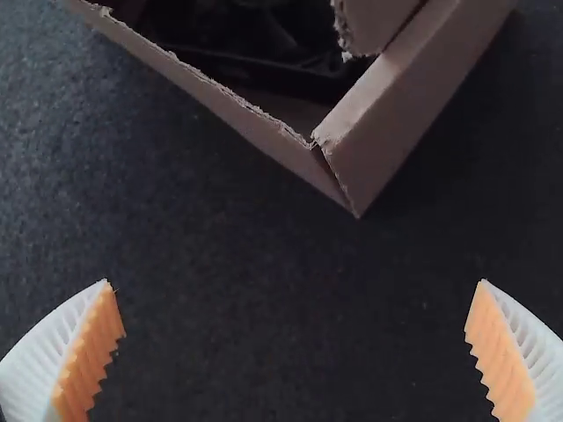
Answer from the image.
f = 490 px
[request] What's the depth of the surface at x=11, y=359 in this frame? Use mm. Answer in JSON.
[reply] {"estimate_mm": 92}
[request] What's the depth of the surface at x=32, y=239 in this frame? Use mm. Answer in JSON.
[reply] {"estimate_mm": 216}
[request] What's the depth of the surface at x=137, y=56 in this frame? Use mm. Answer in JSON.
[reply] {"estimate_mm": 216}
[request] What's the depth of the surface at x=254, y=310 in this frame? Use mm. Answer in JSON.
[reply] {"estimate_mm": 187}
